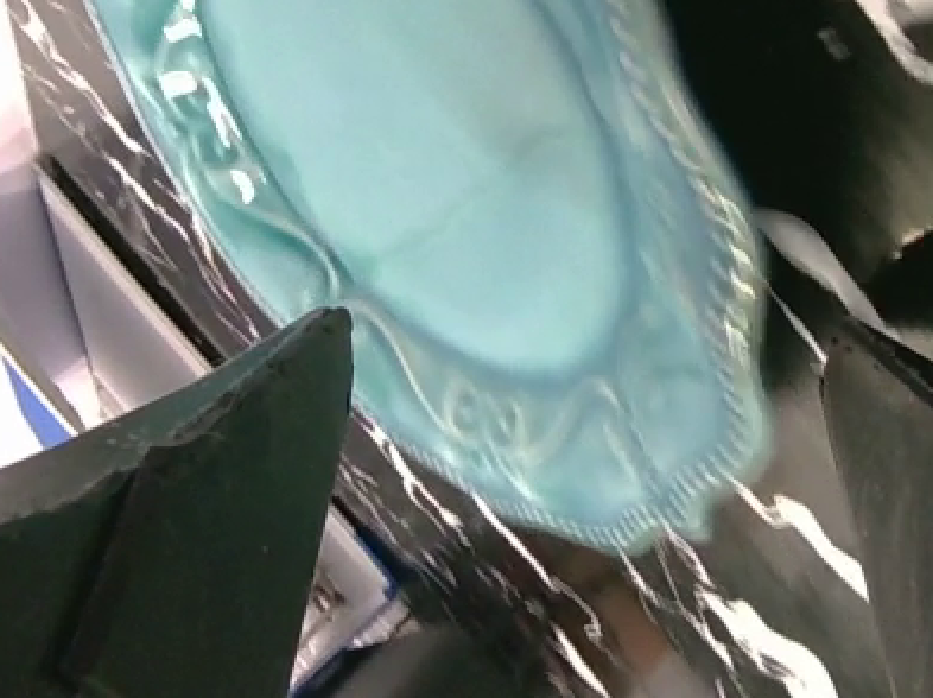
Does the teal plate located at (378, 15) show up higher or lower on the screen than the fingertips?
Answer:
In the frame, the teal plate located at (378, 15) appears higher than the fingertips.
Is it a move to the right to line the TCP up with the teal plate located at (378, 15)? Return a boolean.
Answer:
False
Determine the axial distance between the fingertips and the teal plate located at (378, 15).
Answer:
Roughly 6.6 centimetres ahead of the tips.
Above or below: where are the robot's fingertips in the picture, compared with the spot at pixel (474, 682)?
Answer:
In the picture, the robot's fingertips are above the spot at pixel (474, 682).
